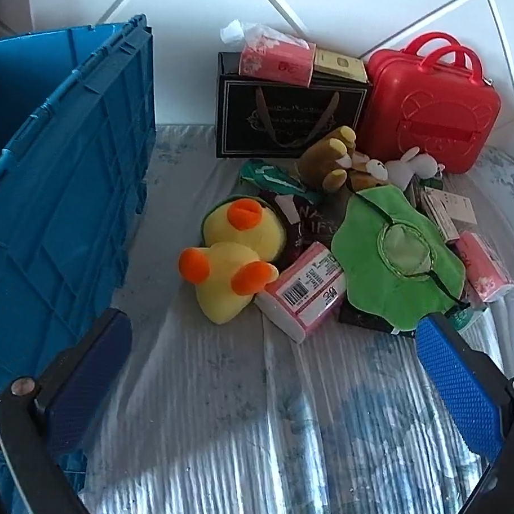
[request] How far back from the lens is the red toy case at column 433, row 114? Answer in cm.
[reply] 59.8 centimeters
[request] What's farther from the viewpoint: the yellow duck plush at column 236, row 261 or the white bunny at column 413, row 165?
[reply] the white bunny
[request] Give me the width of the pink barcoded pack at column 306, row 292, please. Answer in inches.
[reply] 3.1 inches
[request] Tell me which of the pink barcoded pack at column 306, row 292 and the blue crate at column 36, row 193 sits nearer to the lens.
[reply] the blue crate
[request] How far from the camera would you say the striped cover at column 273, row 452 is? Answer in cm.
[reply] 31.8 centimeters
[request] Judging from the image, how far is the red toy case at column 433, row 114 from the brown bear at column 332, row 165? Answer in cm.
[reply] 26.1 centimeters
